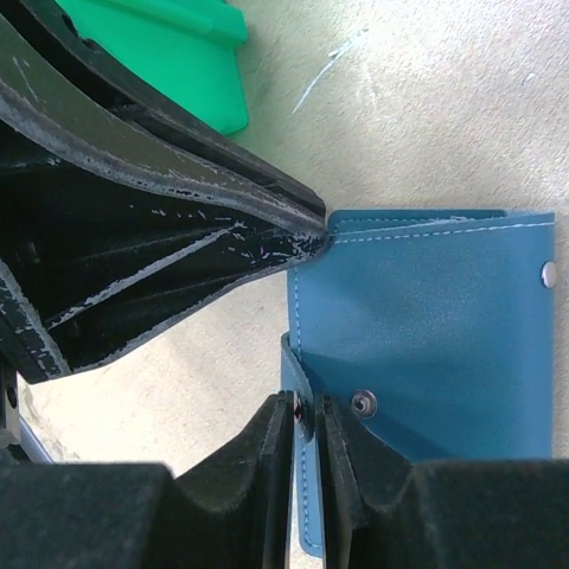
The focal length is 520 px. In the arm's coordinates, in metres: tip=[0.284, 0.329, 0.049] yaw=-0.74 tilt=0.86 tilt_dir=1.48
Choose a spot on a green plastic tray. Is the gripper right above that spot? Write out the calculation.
Green plastic tray: at (174, 38)
Spot straight below the gripper: (328, 371)
Gap right in the picture ~ -0.050 m
Gap up in the picture ~ 0.102 m
Picture right, in the arm's axes = (cos(yaw), sin(yaw)) = (cos(-0.74), sin(-0.74)) = (0.738, -0.674)
Picture up, in the arm's axes = (-sin(yaw), cos(yaw)) = (0.674, 0.738)
Move = gap right * picture right + gap up * picture up = -0.050 * (0.738, -0.674) + 0.102 * (0.674, 0.738) = (0.032, 0.109) m
New position = tip + move = (0.284, 0.329) + (0.032, 0.109) = (0.316, 0.438) m
Length of the move = sqrt(0.032**2 + 0.109**2) = 0.114 m
Lined up (within 0.02 m)? 0.114 >= 0.02, so no
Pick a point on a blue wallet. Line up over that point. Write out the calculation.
Blue wallet: at (419, 338)
Spot straight below the gripper: (328, 371)
Gap right in the picture ~ 0.028 m
Gap up in the picture ~ 0.014 m
Picture right, in the arm's axes = (cos(yaw), sin(yaw)) = (cos(-0.74), sin(-0.74)) = (0.738, -0.674)
Picture up, in the arm's axes = (-sin(yaw), cos(yaw)) = (0.674, 0.738)
Move = gap right * picture right + gap up * picture up = 0.028 * (0.738, -0.674) + 0.014 * (0.674, 0.738) = (0.030, -0.009) m
New position = tip + move = (0.284, 0.329) + (0.030, -0.009) = (0.314, 0.320) m
Length of the move = sqrt(0.030**2 + (-0.009)**2) = 0.031 m
Lined up before the move (within 0.02 m)? 0.031 >= 0.02, so no
